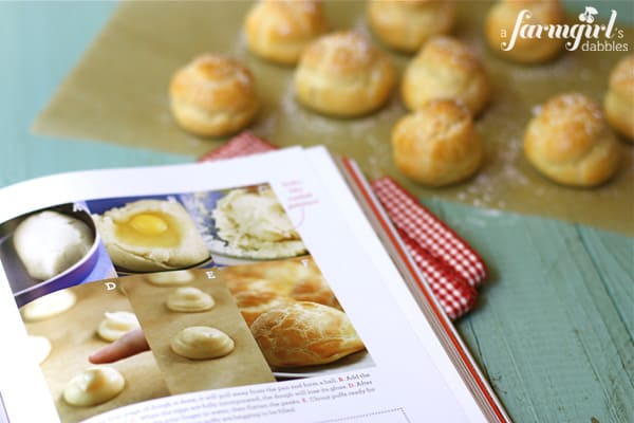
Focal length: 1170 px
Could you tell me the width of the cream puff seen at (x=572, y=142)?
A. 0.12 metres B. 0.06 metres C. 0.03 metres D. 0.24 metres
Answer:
B
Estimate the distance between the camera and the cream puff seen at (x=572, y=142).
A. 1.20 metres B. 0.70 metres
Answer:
B
